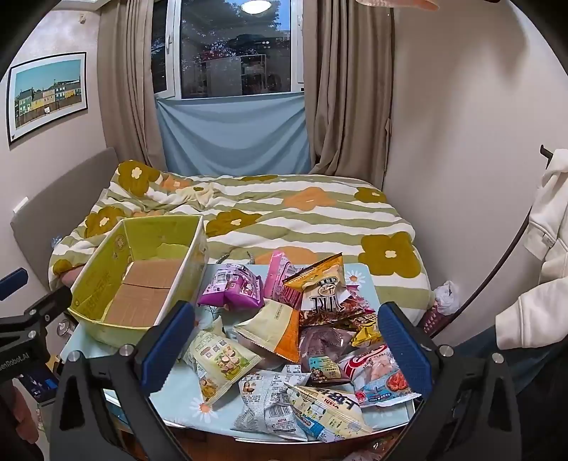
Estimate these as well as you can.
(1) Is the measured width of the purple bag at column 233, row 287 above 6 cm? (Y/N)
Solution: Y
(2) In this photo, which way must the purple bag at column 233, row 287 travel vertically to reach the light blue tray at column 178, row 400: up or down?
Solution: down
